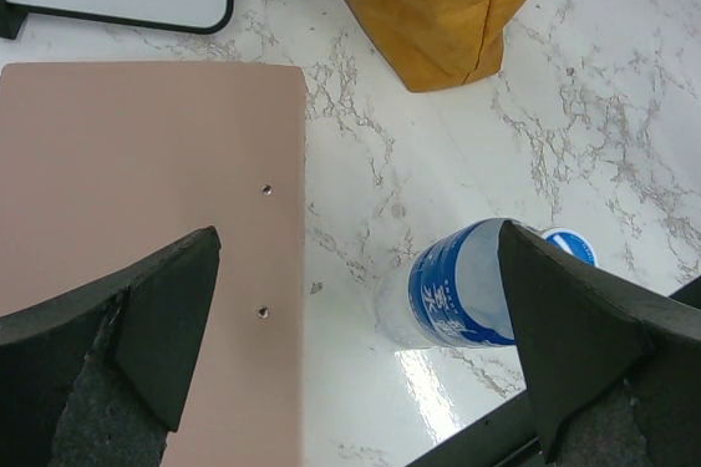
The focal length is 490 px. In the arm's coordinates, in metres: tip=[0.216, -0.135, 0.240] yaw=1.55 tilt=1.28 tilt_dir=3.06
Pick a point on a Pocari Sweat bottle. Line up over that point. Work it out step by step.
Pocari Sweat bottle: at (447, 303)
Spot straight below the gripper: (302, 319)
Error right in the picture ~ 0.060 m
Error up in the picture ~ -0.006 m, after correcting for the viewing angle (in raw pixels, the point is above the landing spot)
Picture right, in the arm's axes = (cos(yaw), sin(yaw)) = (cos(1.55), sin(1.55)) = (0.021, 1.000)
Picture up, in the arm's axes = (-sin(yaw), cos(yaw)) = (-1.000, 0.021)
Move = error right * picture right + error up * picture up = 0.060 * (0.021, 1.000) + (-0.006) * (-1.000, 0.021) = (0.007, 0.060) m
Goal = tip + move = (0.216, -0.135) + (0.007, 0.060) = (0.223, -0.075) m
Length of the move = sqrt(0.007**2 + 0.060**2) = 0.060 m
Lined up already (within 0.02 m)? 0.060 >= 0.02, so no
